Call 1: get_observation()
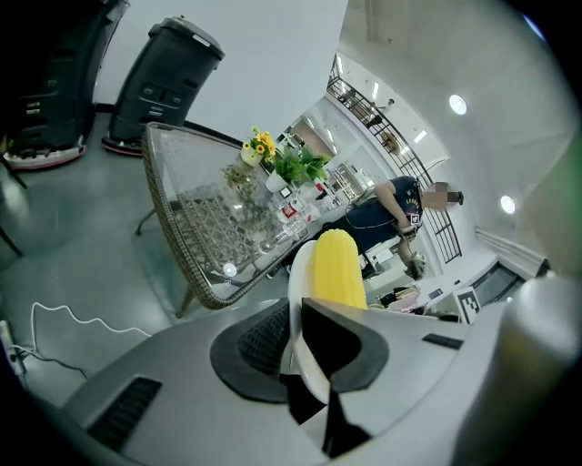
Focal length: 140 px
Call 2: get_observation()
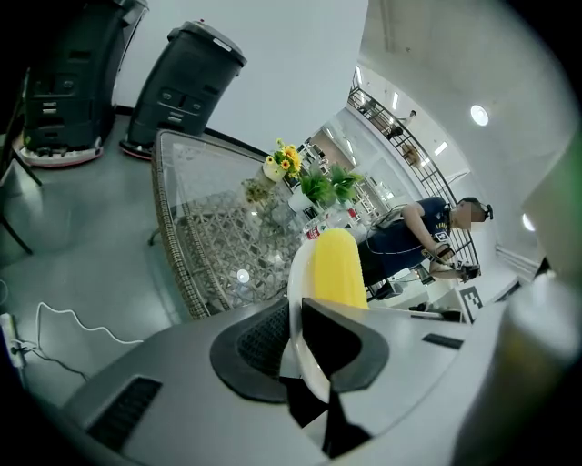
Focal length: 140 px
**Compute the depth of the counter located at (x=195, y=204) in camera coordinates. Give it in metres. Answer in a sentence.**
Its depth is about 0.27 metres.

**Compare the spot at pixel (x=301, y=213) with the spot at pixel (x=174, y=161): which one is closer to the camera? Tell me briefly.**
The spot at pixel (x=174, y=161).

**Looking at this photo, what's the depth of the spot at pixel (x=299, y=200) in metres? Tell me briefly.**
Around 0.59 metres.

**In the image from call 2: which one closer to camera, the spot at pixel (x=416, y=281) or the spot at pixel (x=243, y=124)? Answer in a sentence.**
That would be the spot at pixel (x=243, y=124).

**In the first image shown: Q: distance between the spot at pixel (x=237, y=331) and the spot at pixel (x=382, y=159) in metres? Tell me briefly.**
Roughly 5.15 metres.

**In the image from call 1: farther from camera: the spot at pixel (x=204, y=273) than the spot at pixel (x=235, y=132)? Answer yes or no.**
No.

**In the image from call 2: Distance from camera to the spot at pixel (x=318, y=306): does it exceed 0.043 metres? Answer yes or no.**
Yes.

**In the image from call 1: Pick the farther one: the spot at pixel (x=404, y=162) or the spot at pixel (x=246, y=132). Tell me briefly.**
Farther: the spot at pixel (x=404, y=162)

